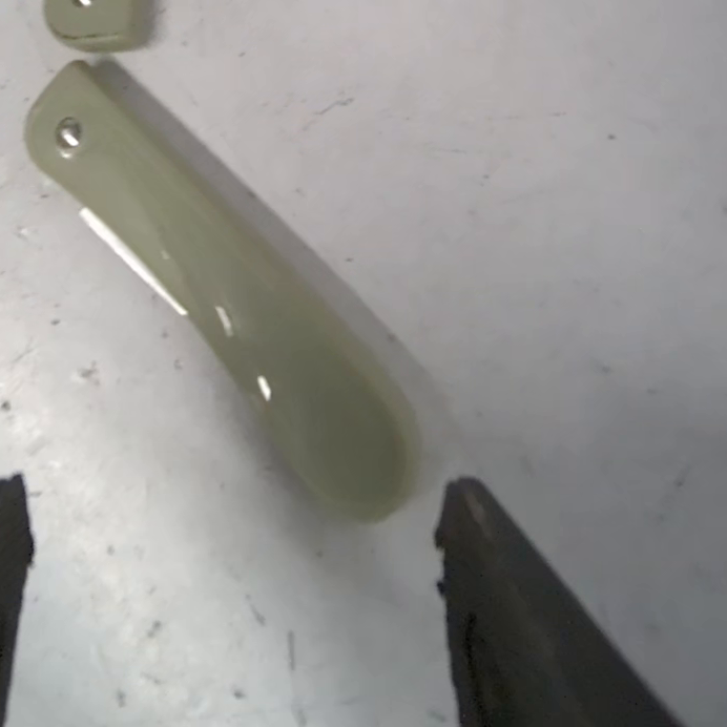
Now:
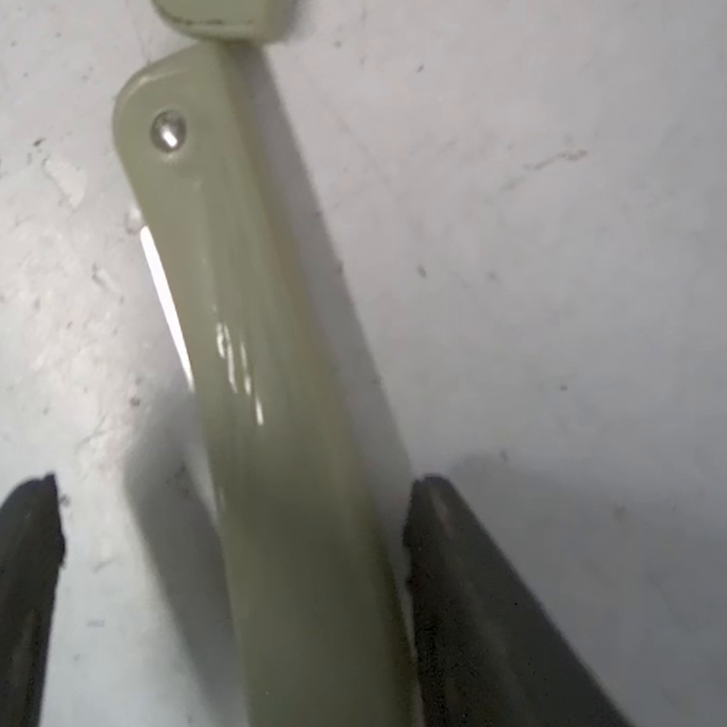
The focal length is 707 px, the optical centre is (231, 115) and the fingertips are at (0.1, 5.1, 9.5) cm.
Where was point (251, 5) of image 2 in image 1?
[119, 21]
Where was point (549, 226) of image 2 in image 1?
[333, 151]
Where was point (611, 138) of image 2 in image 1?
[367, 87]
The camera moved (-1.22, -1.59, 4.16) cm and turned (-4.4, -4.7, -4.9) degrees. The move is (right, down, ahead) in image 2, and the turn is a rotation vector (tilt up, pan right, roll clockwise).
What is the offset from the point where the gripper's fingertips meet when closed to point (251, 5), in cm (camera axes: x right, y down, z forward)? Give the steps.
In image 1: (119, 21)
Lens distortion: small
Corrected for the turn = (119, 21) rotated by (4.4, 4.7, 4.9) degrees = (187, -41)
Shift in x = 187 - 251 = -64 px
Pixels from centre = 187 - 231 = -44 px
Depth = (focal length * move right - pixels from centre * move ahead) / shift = (707 * (-1.22) - (-44) * 4.16) / (-64) = (-862.54 - (-183.04)) / (-64) = -679.5 / (-64) = 10.6 cm
Right of the camera = (x - centre x) * depth / focal length = (251 - 231) * 10.6 / 707 = 0.3 cm
Down from the camera = (y - centre y) * depth / focal length = (5 - 115) * 10.6 / 707 = -1.6 cm
From the fingertips = (right, down, depth) - fingertips = (0.3, -1.6, 10.6) - (0.1, 5.1, 9.5) = (0.2, -6.7, 1.1) cm
Between the fingers? no
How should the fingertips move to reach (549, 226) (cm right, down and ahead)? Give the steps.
In image 1: (333, 151)
Lens distortion: small
Corrected for the turn = (333, 151) rotated by (4.4, 4.7, 4.9) degrees = (392, 108)
Shift in x = 392 - 549 = -157 px
Pixels from centre = 392 - 231 = 161 px
Depth = (focal length * move right - pixels from centre * move ahead) / shift = (707 * (-1.22) - 161 * 4.16) / (-157) = (-862.54 - 669.76) / (-157) = -1532.3 / (-157) = 9.8 cm
Right of the camera = (x - centre x) * depth / focal length = (549 - 231) * 9.8 / 707 = 4.4 cm
Down from the camera = (y - centre y) * depth / focal length = (226 - 115) * 9.8 / 707 = 1.5 cm
From the fingertips = (right, down, depth) - fingertips = (4.4, 1.5, 9.8) - (0.1, 5.1, 9.5) = (4.3, -3.6, 0.3) cm
Between the fingers? no
